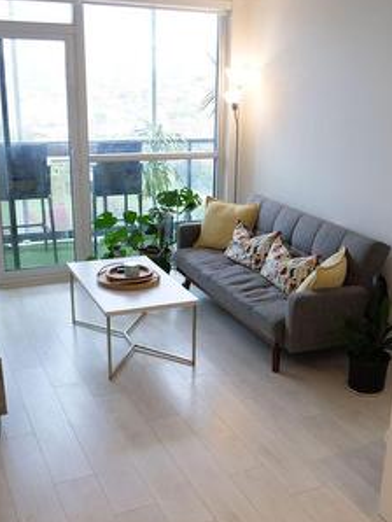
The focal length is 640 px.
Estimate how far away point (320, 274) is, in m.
4.211
